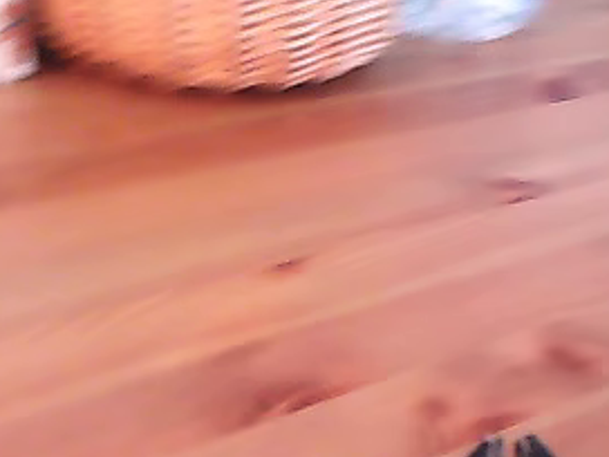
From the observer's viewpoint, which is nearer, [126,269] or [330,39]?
[126,269]

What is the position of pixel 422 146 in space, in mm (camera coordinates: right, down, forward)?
(66, -47, 572)

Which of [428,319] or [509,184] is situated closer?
[428,319]

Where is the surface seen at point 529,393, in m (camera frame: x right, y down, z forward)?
(0.089, 0.066, 0.396)

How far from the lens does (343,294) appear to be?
0.450 meters

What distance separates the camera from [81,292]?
0.448 meters

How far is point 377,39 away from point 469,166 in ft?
0.420

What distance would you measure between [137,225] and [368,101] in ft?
0.609

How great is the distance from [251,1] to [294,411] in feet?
0.913

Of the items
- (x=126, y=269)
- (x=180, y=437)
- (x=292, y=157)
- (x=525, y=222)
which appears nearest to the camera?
(x=180, y=437)

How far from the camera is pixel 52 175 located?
0.530m

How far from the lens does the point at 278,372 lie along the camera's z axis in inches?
15.96

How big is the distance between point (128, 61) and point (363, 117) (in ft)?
0.453

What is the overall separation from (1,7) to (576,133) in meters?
0.333

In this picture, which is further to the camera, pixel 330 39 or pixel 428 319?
pixel 330 39

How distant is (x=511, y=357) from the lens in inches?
16.33

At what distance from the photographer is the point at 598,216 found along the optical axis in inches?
20.19

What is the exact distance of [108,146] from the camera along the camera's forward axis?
55.7 cm

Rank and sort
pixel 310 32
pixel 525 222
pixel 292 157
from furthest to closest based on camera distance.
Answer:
pixel 310 32 > pixel 292 157 > pixel 525 222

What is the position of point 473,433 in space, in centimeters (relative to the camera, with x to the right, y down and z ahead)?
(6.3, 7.8, 37.7)

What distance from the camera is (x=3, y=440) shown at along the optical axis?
375 millimetres

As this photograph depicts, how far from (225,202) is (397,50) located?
9.05 inches

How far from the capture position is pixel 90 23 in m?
0.608
